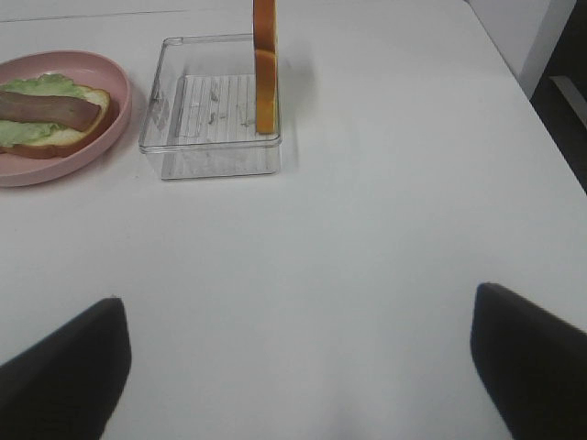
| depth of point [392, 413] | 30.9 cm |
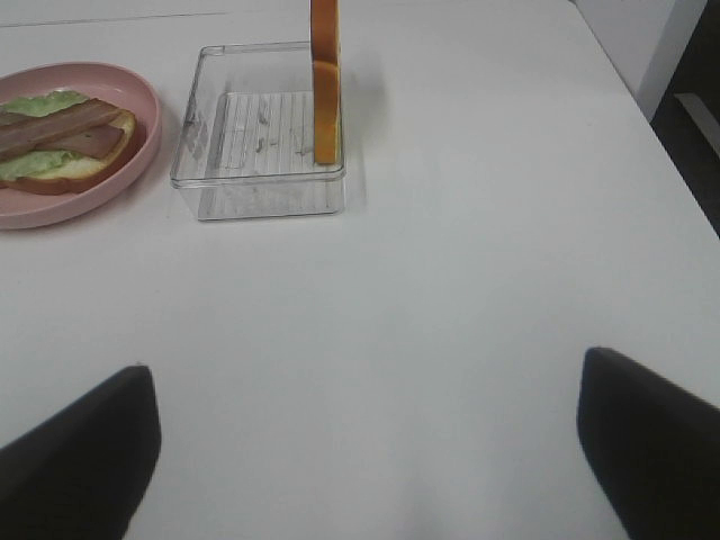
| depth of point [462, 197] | 46.4 cm |
